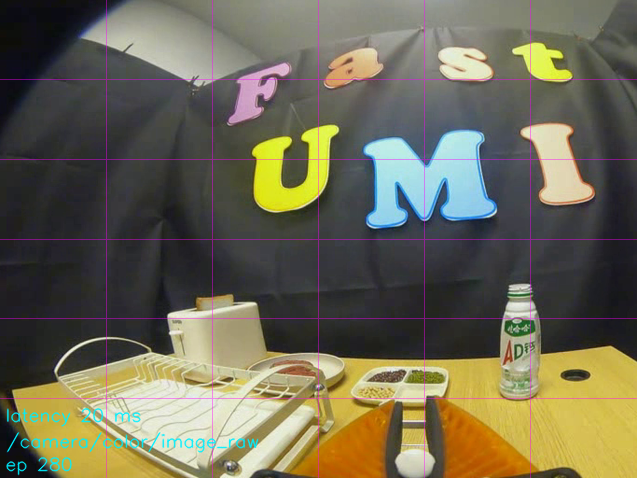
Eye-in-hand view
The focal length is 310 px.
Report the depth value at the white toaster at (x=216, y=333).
57.4cm
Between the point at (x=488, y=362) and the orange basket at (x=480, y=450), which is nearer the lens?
the orange basket at (x=480, y=450)
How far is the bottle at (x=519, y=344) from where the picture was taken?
32.2cm
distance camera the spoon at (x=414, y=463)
6.5cm
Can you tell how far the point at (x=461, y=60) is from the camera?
80.1cm
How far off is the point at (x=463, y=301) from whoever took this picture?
67.3cm
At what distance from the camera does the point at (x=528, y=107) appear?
67.9cm
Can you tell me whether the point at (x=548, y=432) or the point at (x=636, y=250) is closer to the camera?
the point at (x=548, y=432)
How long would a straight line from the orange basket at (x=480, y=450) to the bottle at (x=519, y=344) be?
34.8cm
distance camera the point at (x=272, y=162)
96.7cm
